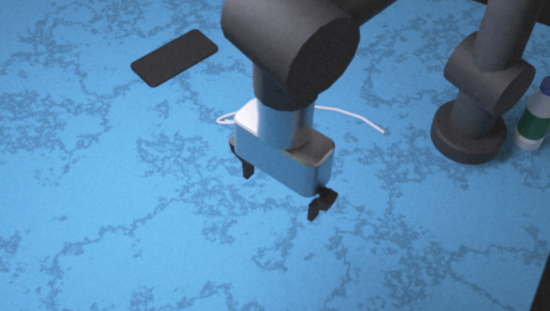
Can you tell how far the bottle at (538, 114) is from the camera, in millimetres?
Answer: The bottle at (538, 114) lies at roughly 1056 mm from the camera.
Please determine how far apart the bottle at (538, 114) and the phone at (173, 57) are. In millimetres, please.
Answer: The actual distance between the bottle at (538, 114) and the phone at (173, 57) is close to 590 mm.
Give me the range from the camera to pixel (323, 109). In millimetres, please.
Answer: Pixel (323, 109) appears at a camera distance of 1158 mm.
